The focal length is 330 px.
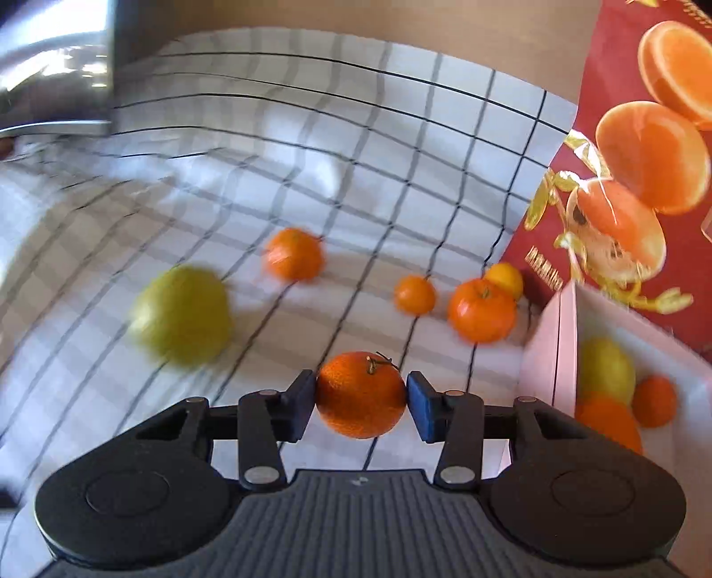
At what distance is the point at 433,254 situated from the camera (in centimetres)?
28.2

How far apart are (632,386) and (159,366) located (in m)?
0.311

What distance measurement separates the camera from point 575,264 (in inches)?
8.43

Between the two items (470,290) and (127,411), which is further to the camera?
(470,290)

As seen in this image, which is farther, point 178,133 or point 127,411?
point 178,133

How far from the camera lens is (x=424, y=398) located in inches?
4.10

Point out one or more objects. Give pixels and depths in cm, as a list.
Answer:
- pink box [552, 355]: 17.3 cm
- yellow fruit [607, 371]: 16.0 cm

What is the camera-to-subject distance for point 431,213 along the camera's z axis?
27.0 centimetres

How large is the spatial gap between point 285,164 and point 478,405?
251 mm

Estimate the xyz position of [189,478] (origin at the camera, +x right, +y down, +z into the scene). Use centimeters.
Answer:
(-3.2, 3.3, 4.9)

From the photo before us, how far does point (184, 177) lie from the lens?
0.275 m

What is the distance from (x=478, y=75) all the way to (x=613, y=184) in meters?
0.143

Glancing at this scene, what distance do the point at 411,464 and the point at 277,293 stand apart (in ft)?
0.484

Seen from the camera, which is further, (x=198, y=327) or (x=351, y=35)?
(x=351, y=35)

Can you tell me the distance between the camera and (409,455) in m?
0.174

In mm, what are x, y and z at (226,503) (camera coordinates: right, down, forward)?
(-22, 34, 45)

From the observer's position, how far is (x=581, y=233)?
20.2 cm

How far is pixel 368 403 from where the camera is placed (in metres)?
0.119
